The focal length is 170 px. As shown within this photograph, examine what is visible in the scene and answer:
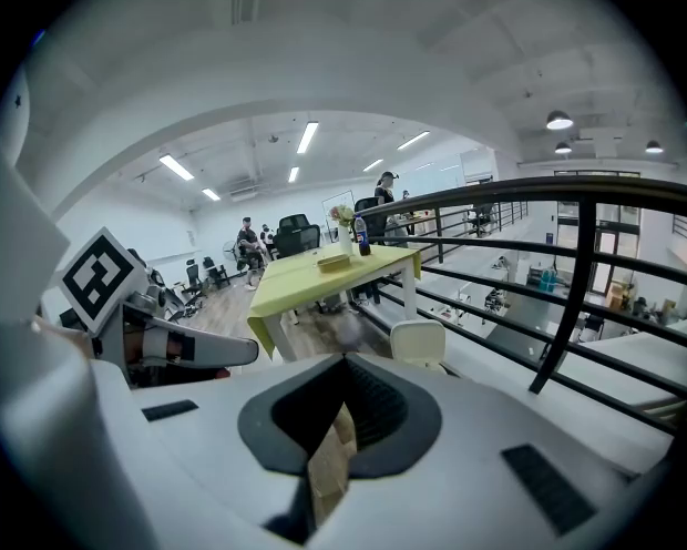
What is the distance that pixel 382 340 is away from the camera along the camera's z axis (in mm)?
1317

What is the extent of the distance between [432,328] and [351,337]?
3.472 ft

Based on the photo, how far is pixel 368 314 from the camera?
63.79 inches

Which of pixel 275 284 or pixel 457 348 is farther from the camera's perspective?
pixel 457 348

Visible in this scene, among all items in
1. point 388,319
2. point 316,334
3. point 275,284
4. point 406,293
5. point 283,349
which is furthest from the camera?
point 316,334

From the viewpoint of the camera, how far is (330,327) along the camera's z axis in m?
1.676

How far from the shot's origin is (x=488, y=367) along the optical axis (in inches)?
27.11

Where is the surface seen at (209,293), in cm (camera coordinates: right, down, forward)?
(-431.0, 60.3, 453.4)

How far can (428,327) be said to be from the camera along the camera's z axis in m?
0.493

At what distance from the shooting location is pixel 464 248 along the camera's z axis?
256.9 cm

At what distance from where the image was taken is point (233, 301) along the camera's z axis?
3246 mm

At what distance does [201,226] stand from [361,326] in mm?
6756

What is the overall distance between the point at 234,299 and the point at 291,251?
2.546m

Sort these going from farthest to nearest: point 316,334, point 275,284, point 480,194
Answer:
point 316,334 > point 275,284 > point 480,194

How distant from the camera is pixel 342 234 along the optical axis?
99.6 cm

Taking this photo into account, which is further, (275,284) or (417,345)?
(275,284)

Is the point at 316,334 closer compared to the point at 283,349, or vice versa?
the point at 283,349

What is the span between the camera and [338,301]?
6.716ft

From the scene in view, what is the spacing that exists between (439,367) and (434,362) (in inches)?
1.21

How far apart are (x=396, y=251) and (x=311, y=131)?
324.3cm

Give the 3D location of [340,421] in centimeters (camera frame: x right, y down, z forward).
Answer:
(-1.5, 81.3, 75.0)

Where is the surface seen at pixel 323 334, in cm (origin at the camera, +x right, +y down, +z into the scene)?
(-20.2, 58.6, 158.7)

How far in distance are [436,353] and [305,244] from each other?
162.6 cm
